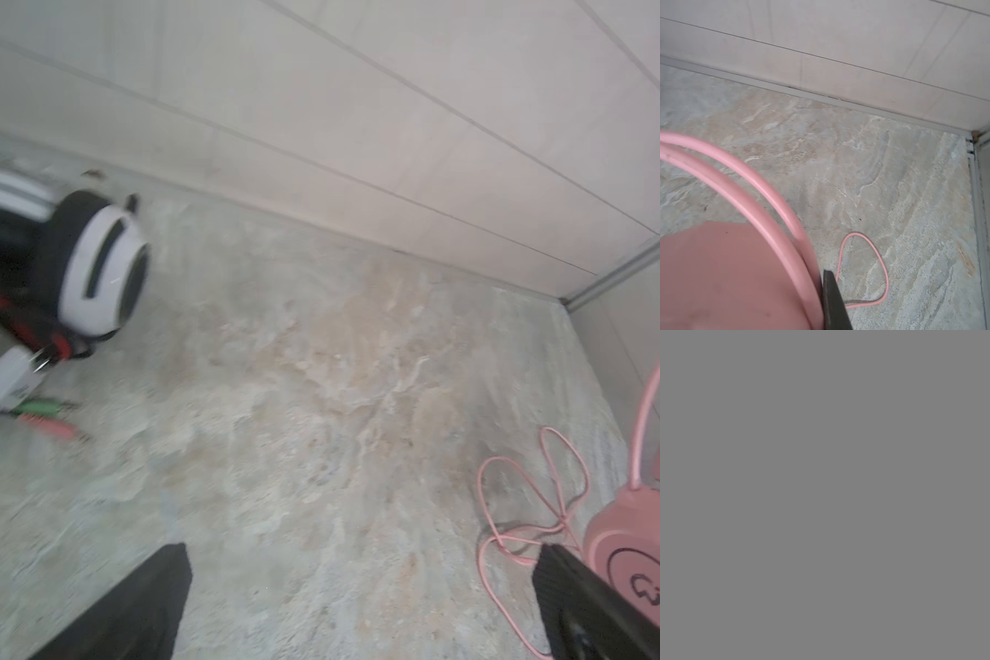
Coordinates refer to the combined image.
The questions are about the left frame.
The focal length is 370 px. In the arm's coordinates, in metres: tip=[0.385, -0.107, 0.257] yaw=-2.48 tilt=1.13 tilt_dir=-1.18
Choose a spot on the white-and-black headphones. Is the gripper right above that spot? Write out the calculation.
White-and-black headphones: at (97, 268)
Where the gripper would land: (192, 602)
Error right in the image ≈ -0.119 m
Error up in the image ≈ 0.178 m
Image right, in the arm's axes = (cos(yaw), sin(yaw)) = (cos(-2.48), sin(-2.48)) = (-0.789, -0.614)
Image up, in the arm's axes = (-sin(yaw), cos(yaw)) = (0.614, -0.789)
Move = error right × image right + error up × image up = -0.119 × (-0.789, -0.614) + 0.178 × (0.614, -0.789) = (0.203, -0.067) m
New position = tip + move = (0.385, -0.107) + (0.203, -0.067) = (0.588, -0.174) m
Distance to move = √(0.203² + (-0.067)²) = 0.214 m
Lined up (within 0.02 m)? 0.214 ≥ 0.02, so no
